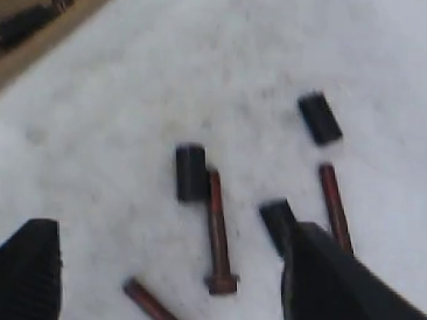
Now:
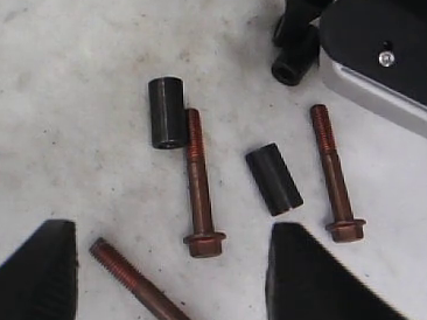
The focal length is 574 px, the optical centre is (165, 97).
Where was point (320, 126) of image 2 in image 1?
[327, 183]
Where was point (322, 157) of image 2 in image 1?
[329, 209]
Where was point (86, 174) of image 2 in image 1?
[121, 226]
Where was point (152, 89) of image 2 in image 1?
[178, 153]
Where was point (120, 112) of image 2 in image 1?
[150, 173]
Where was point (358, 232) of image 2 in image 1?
hidden
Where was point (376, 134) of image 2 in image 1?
[378, 189]
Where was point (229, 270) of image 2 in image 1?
[243, 307]
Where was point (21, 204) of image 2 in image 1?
[68, 252]
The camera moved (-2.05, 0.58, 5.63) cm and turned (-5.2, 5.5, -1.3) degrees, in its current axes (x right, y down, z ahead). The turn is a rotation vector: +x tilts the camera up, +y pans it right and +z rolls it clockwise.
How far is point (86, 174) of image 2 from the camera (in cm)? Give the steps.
Match in image 1: (121, 226)
Lens distortion: small
Corrected for the turn = (121, 226) rotated by (5.2, -5.5, 1.3) degrees = (64, 172)
Parallax in x = 64 − 86 = -22 px
Pixels from centre = 64 − 165 = -101 px
Depth = (focal length × move right − pixels from centre × move ahead) / parallax = (574 × (-2.05) − (-101) × 5.63) / (-22) = (-1176.7 − (-568.63)) / (-22) = -608.07 / (-22) = 27.6 cm
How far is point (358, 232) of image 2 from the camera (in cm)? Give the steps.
Match in image 1: hidden, so can't triangulate
Estimated depth ≈ 28.8 cm
